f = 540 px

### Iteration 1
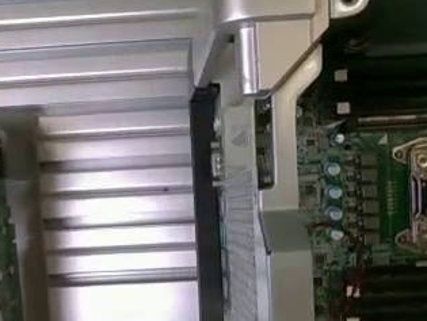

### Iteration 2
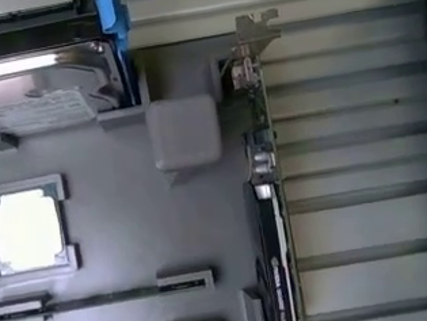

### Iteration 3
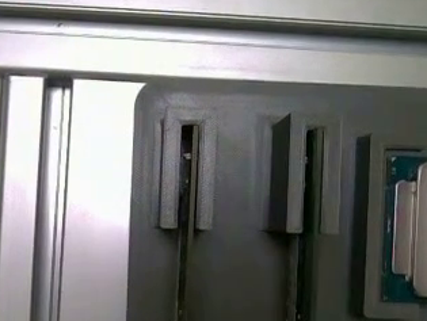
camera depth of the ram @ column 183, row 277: 16.9 cm
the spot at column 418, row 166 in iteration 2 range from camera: 38.1 cm
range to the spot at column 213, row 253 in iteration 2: 35.2 cm
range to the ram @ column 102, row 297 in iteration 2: 33.9 cm
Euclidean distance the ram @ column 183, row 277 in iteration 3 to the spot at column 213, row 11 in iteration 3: 9.1 cm
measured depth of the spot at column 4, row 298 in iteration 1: 30.5 cm
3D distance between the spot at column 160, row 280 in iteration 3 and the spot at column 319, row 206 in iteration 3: 5.5 cm
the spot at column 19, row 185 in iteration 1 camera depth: 35.5 cm
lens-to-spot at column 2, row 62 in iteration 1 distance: 36.7 cm
